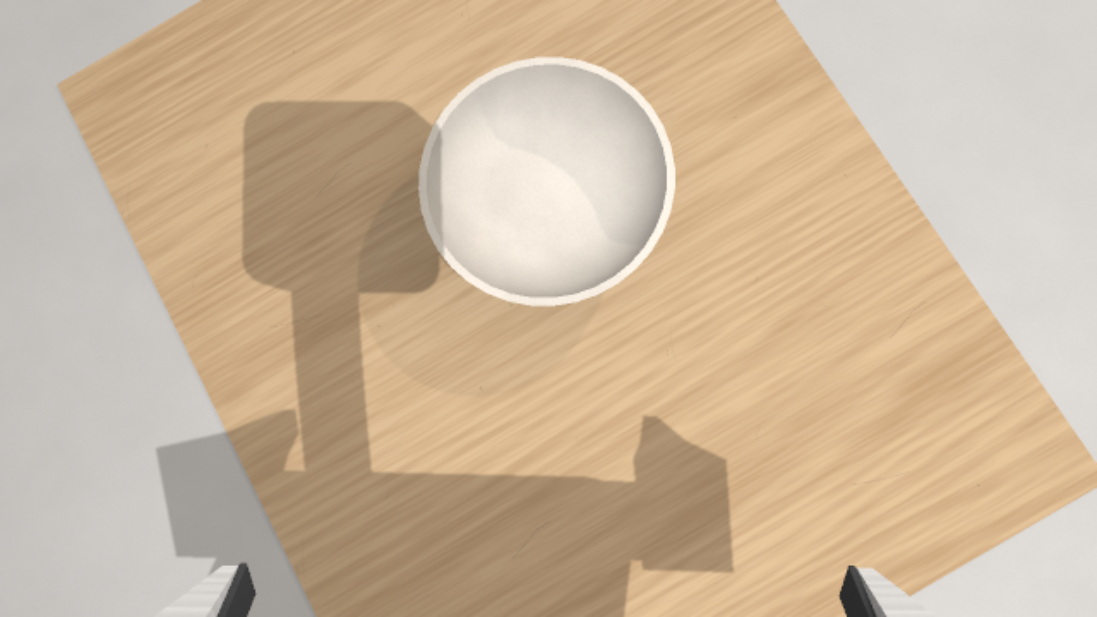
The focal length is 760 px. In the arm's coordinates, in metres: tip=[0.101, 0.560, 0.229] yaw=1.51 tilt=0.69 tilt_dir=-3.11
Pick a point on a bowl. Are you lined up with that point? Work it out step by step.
Bowl: pixel (547, 180)
Going straight down, the gripper lands at: (581, 489)
Gap right in the image ≈ -0.012 m
Gap up in the image ≈ 0.120 m
Image right, in the arm's axes = (cos(yaw), sin(yaw)) = (cos(1.51), sin(1.51)) = (0.061, 0.998)
Image up, in the arm's axes = (-sin(yaw), cos(yaw)) = (-0.998, 0.061)
Move = gap right × image right + gap up × image up = -0.012 × (0.061, 0.998) + 0.120 × (-0.998, 0.061) = (-0.120, -0.005) m
Goal = tip + move = (0.101, 0.560) + (-0.120, -0.005) = (-0.019, 0.555) m
Distance to move = √((-0.120)² + (-0.005)²) = 0.120 m
Lined up (within 0.02 m)? 0.120 ≥ 0.02, so no
